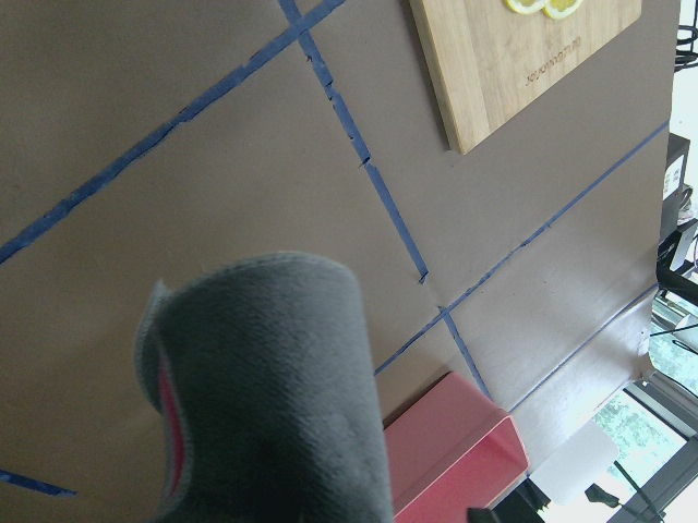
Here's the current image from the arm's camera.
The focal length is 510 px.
sensor-to-spot at (397, 439) distance (cm) = 68.5
camera range to the spot at (580, 216) (cm) = 68.0
the spot at (103, 455) range from camera (cm) = 45.3
nearest to cam (the spot at (484, 364)|the spot at (486, 428)) = spot at (486, 428)
the spot at (601, 64) camera range (cm) = 53.2
the spot at (649, 222) camera range (cm) = 81.1
true distance the spot at (397, 439) to the spot at (484, 364) (cm) = 18.3
